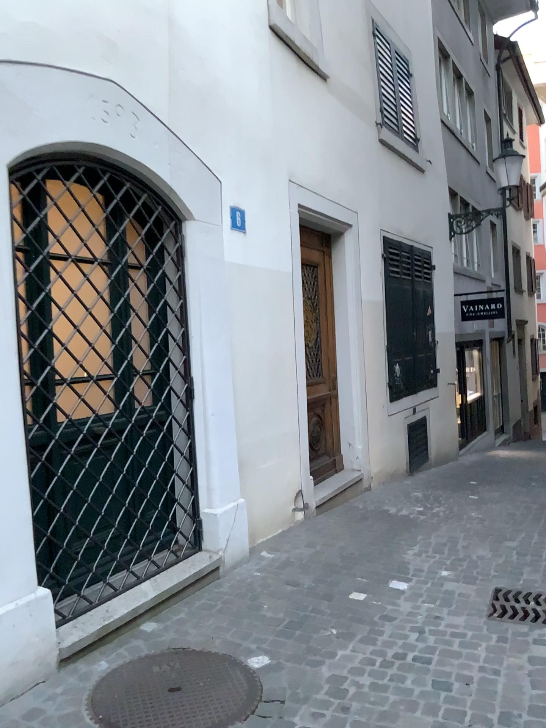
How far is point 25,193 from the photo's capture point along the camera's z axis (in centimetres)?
294

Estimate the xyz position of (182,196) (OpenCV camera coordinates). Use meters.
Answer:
(-0.55, -0.98, 3.73)

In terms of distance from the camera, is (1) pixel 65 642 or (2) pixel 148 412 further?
(2) pixel 148 412

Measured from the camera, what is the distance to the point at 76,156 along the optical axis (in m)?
3.18

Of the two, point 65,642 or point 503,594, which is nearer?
point 65,642

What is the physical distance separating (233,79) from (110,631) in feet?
11.7

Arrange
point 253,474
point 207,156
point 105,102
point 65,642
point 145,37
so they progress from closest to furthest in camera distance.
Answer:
point 65,642, point 105,102, point 145,37, point 207,156, point 253,474

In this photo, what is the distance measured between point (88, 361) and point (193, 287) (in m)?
0.88

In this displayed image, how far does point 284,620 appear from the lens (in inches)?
127

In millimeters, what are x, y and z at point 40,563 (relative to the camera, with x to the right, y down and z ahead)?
(-1113, 993, 2920)

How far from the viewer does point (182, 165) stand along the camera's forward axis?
3752 mm

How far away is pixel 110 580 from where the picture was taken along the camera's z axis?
334 cm

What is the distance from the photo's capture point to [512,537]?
4.53 m

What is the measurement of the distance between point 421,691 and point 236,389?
2.34 m

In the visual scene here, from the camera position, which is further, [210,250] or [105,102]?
[210,250]

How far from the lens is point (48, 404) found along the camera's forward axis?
309cm

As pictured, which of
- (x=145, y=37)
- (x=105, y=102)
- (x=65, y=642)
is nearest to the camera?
(x=65, y=642)

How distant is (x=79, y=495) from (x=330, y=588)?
61.8 inches

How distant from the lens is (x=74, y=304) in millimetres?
3174

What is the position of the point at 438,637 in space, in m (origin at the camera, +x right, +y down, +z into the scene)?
(0.82, 1.38, 2.99)

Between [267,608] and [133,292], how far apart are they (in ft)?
6.33

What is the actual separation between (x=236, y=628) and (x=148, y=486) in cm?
96

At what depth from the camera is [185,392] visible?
12.4ft
